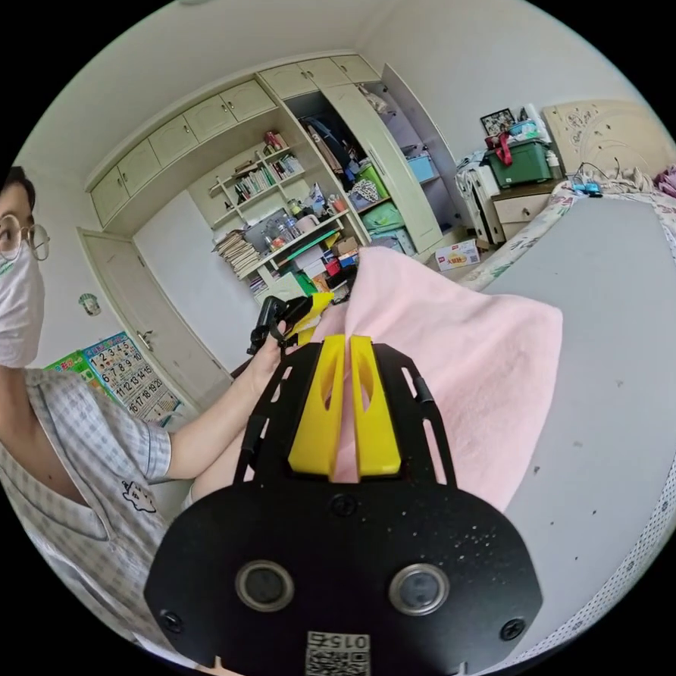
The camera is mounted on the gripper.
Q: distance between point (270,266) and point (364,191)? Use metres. Approximately 1.15 meters
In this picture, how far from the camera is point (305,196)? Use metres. Approximately 2.06 meters
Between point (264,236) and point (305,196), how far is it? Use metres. Approximately 0.69 meters
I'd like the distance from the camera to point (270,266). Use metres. Approximately 1.84 meters
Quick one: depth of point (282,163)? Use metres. Approximately 1.81 meters
